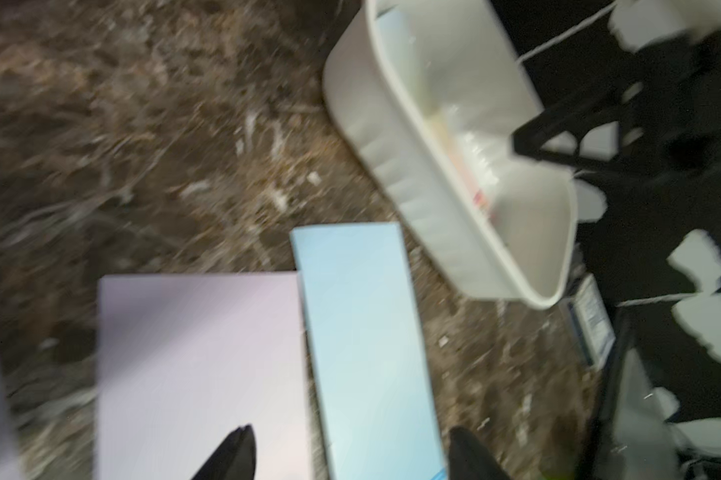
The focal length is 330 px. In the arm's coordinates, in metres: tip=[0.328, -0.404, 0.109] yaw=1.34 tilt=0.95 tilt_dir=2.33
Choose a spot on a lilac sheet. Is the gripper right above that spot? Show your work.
Lilac sheet: at (194, 365)
Where the gripper would land: (232, 406)
Offset right in the image: about -0.020 m
Offset up in the image: about 0.019 m
Image right, in the arm's axes = (cos(yaw), sin(yaw)) = (cos(1.34), sin(1.34)) = (0.229, 0.973)
Image up, in the arm's axes = (-sin(yaw), cos(yaw)) = (-0.973, 0.229)
Move = offset right * image right + offset up * image up = -0.020 * (0.229, 0.973) + 0.019 * (-0.973, 0.229) = (-0.023, -0.015) m
Goal = tip + move = (0.328, -0.404) + (-0.023, -0.015) = (0.305, -0.419) m
Length of the move = sqrt((-0.023)^2 + (-0.015)^2) = 0.027 m
Lined up (within 0.02 m)? 0.027 >= 0.02, so no
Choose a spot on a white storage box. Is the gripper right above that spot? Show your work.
White storage box: at (396, 180)
Where the gripper would land: (232, 406)
Offset right in the image: about 0.095 m
Offset up in the image: about 0.134 m
Image right, in the arm's axes = (cos(yaw), sin(yaw)) = (cos(1.34), sin(1.34)) = (0.229, 0.973)
Image up, in the arm's axes = (-sin(yaw), cos(yaw)) = (-0.973, 0.229)
Move = offset right * image right + offset up * image up = 0.095 * (0.229, 0.973) + 0.134 * (-0.973, 0.229) = (-0.109, 0.123) m
Goal = tip + move = (0.328, -0.404) + (-0.109, 0.123) = (0.219, -0.281) m
Length of the move = sqrt((-0.109)^2 + 0.123^2) = 0.164 m
Lined up (within 0.02 m)? 0.164 >= 0.02, so no
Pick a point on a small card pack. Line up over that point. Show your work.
Small card pack: at (589, 320)
Where the gripper would land: (232, 406)
Offset right in the image: about 0.432 m
Offset up in the image: about 0.062 m
Image right, in the arm's axes = (cos(yaw), sin(yaw)) = (cos(1.34), sin(1.34)) = (0.229, 0.973)
Image up, in the arm's axes = (-sin(yaw), cos(yaw)) = (-0.973, 0.229)
Move = offset right * image right + offset up * image up = 0.432 * (0.229, 0.973) + 0.062 * (-0.973, 0.229) = (0.039, 0.435) m
Goal = tip + move = (0.328, -0.404) + (0.039, 0.435) = (0.367, 0.031) m
Length of the move = sqrt(0.039^2 + 0.435^2) = 0.437 m
Lined up before moving (within 0.02 m)? 0.437 >= 0.02, so no
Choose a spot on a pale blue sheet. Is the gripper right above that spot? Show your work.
Pale blue sheet: at (365, 355)
Where the gripper would land: (232, 406)
Offset right in the image: about 0.085 m
Offset up in the image: about 0.023 m
Image right, in the arm's axes = (cos(yaw), sin(yaw)) = (cos(1.34), sin(1.34)) = (0.229, 0.973)
Image up, in the arm's axes = (-sin(yaw), cos(yaw)) = (-0.973, 0.229)
Move = offset right * image right + offset up * image up = 0.085 * (0.229, 0.973) + 0.023 * (-0.973, 0.229) = (-0.003, 0.088) m
Goal = tip + move = (0.328, -0.404) + (-0.003, 0.088) = (0.325, -0.316) m
Length of the move = sqrt((-0.003)^2 + 0.088^2) = 0.088 m
Lined up (within 0.02 m)? 0.088 >= 0.02, so no
